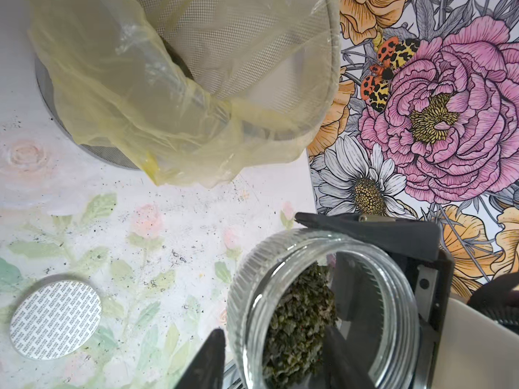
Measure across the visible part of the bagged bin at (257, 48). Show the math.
Actual span ≈ 23.1 cm
Edge pixels: (54, 90), (335, 90)
Apparent span = 335 - 54 = 281 px
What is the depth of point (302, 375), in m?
0.118
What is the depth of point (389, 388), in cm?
12.9
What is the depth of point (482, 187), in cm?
51.4
